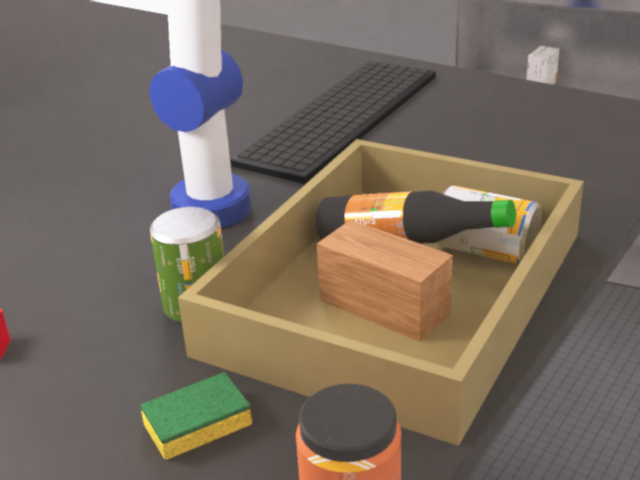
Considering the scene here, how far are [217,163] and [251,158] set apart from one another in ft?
0.537

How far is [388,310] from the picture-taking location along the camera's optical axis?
954 millimetres

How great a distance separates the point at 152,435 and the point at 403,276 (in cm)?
29.0

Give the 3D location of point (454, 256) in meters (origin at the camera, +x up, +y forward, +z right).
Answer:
(-0.020, 1.082, 0.160)

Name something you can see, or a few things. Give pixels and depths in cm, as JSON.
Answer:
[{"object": "sponge", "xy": [196, 415], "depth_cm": 83.3}, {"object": "block", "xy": [385, 279], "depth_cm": 93.6}]

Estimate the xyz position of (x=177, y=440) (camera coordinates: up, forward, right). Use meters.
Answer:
(-0.180, 0.817, -0.128)

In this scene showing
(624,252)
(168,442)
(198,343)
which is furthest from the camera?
(624,252)

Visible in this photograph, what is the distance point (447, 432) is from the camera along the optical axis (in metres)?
0.818

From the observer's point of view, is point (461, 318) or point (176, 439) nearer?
point (176, 439)

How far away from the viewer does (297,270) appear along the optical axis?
42.22 inches

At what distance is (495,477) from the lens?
1.611 meters

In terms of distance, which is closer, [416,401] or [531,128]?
[416,401]

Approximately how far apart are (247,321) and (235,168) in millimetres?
478

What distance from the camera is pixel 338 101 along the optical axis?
1468 millimetres

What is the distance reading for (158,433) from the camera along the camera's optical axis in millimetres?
815

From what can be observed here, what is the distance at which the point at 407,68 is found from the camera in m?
1.577

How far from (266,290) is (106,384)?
0.216 m

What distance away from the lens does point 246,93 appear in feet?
5.108
